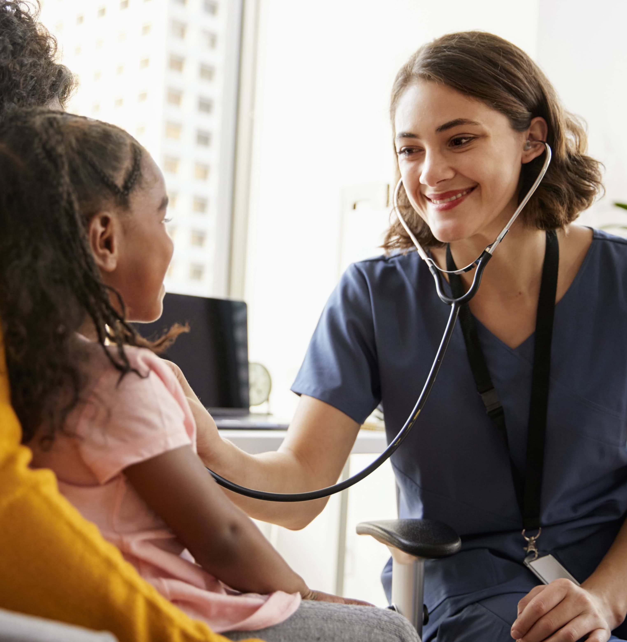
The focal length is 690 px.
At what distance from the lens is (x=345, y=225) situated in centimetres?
248

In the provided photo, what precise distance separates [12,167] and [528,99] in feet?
2.92

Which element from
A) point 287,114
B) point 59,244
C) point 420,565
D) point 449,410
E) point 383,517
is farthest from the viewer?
point 287,114

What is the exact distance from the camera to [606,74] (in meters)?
2.08

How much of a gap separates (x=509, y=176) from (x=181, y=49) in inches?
93.5

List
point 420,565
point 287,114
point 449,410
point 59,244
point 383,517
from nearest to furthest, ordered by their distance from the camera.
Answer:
point 59,244 < point 420,565 < point 449,410 < point 383,517 < point 287,114

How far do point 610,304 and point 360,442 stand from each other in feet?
1.99

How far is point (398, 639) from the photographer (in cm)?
58

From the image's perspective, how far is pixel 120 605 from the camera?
0.46 meters

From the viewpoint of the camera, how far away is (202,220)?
3.24 meters

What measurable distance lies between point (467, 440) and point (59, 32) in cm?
265

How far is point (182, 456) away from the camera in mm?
550

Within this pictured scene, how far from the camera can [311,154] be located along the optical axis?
2.77 meters

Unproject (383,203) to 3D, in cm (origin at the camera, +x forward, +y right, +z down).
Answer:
(220, 22, -38)

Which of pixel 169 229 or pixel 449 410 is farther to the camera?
pixel 169 229

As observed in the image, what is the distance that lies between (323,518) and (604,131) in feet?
5.11

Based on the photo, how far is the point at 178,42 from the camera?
307 centimetres

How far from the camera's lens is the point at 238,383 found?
6.40 feet

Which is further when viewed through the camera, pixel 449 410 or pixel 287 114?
pixel 287 114

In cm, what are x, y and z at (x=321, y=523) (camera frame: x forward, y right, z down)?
(244, 3, 72)

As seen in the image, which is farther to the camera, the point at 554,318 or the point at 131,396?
the point at 554,318

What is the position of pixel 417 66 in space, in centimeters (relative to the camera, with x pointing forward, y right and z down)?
(114, 17, -42)

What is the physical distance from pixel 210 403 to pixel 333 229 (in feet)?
3.12
